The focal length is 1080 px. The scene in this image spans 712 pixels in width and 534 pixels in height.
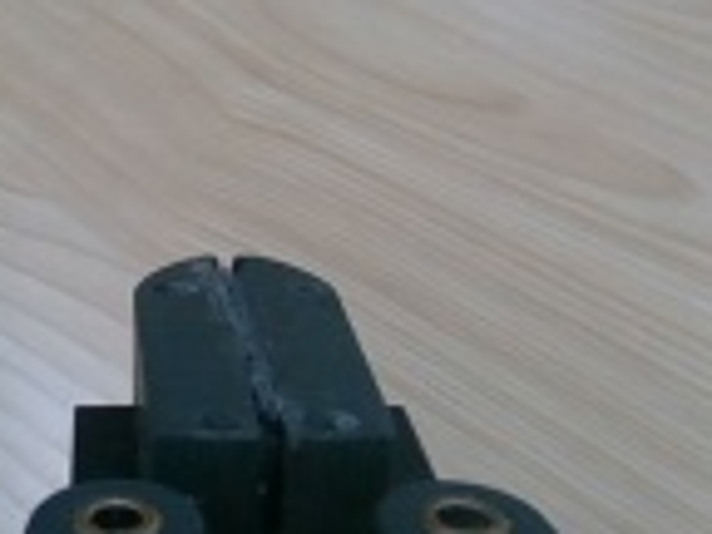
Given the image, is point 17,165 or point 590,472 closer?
point 590,472

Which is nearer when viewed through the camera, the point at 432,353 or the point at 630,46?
the point at 432,353

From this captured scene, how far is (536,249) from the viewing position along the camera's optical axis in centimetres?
23.3

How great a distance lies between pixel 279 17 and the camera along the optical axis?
278 millimetres

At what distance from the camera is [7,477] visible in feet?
0.61

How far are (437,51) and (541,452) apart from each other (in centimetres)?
11.2

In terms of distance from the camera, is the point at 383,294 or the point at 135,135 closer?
the point at 383,294

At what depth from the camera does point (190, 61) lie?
0.868 ft

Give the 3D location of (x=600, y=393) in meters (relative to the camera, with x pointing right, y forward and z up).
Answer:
(0.044, 0.211, -0.024)

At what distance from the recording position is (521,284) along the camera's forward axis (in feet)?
0.74

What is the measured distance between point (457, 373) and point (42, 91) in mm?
122

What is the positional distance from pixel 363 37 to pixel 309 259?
75 millimetres

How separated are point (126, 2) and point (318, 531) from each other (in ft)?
0.75

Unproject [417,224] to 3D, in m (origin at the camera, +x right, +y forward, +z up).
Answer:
(0.012, 0.234, 0.009)

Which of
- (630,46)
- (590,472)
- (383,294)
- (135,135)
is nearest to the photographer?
(590,472)

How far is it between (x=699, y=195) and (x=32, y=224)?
14.2cm

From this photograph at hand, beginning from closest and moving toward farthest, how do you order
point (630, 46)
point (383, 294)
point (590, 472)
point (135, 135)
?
point (590, 472) < point (383, 294) < point (135, 135) < point (630, 46)

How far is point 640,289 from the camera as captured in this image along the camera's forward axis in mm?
228

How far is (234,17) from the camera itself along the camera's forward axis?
0.28 meters

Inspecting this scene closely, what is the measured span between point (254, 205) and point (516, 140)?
0.203 feet

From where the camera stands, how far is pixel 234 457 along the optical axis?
78 mm

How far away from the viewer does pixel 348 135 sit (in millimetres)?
251

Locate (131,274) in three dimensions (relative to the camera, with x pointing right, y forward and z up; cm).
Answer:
(-4.7, 22.0, -0.2)
